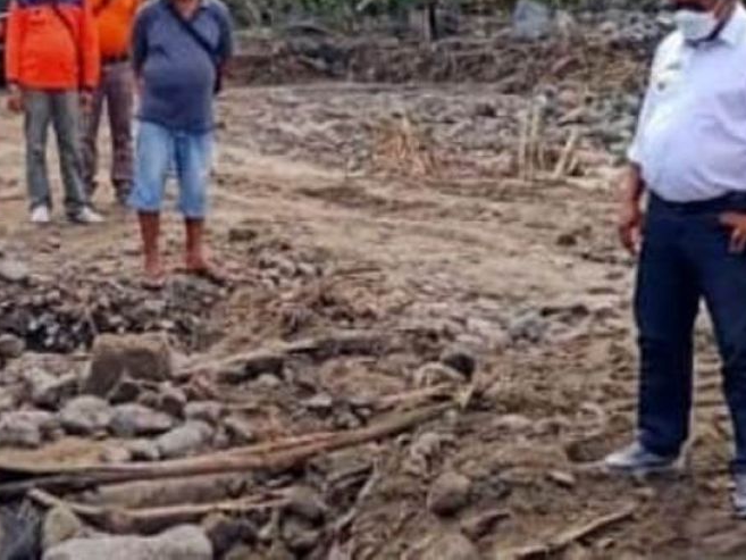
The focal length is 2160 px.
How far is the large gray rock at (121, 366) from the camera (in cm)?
919.5
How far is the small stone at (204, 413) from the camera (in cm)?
881.2
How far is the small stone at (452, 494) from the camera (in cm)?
738.7
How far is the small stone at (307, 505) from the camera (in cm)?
787.5
